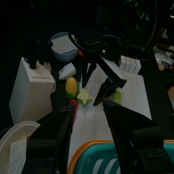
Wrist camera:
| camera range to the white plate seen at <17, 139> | 11 in |
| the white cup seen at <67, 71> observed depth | 16 in |
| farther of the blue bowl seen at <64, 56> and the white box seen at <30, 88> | the blue bowl |
